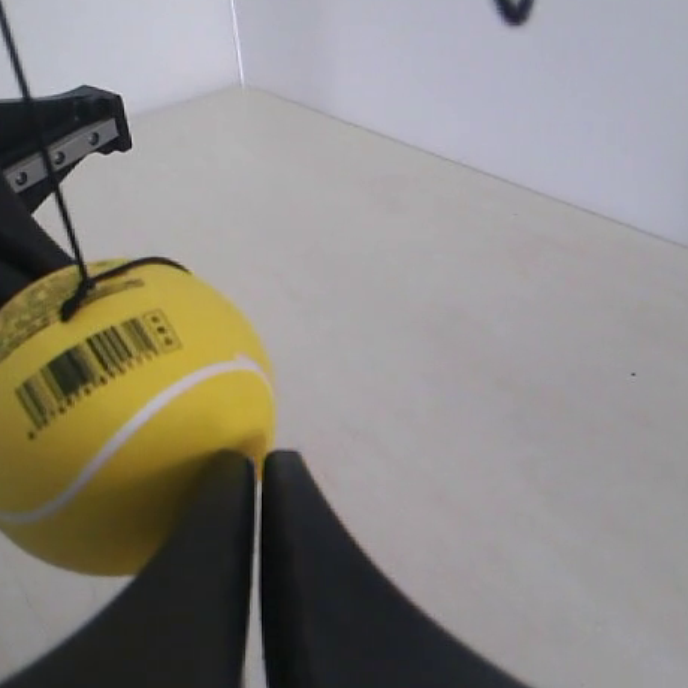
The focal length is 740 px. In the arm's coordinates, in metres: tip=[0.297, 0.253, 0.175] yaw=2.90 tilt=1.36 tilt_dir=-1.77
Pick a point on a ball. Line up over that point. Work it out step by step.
Ball: pixel (109, 412)
Going straight down, the gripper lands at: (260, 502)
Offset right in the image ~ -0.017 m
Offset up in the image ~ -0.005 m (measured in the arm's xy plane; from this camera angle, the point appears above the landing spot)
Image right, in the arm's axes = (cos(yaw), sin(yaw)) = (cos(2.90), sin(2.90)) = (-0.971, 0.239)
Image up, in the arm's axes = (-sin(yaw), cos(yaw)) = (-0.239, -0.971)
Move = offset right * image right + offset up * image up = -0.017 * (-0.971, 0.239) + (-0.005) * (-0.239, -0.971) = (0.018, 0.001) m
Target = tip + move = (0.297, 0.253) + (0.018, 0.001) = (0.315, 0.254) m
Length of the move = sqrt(0.018**2 + 0.001**2) = 0.018 m
Already lined up (within 0.02 m)? 0.018 < 0.02, so yes
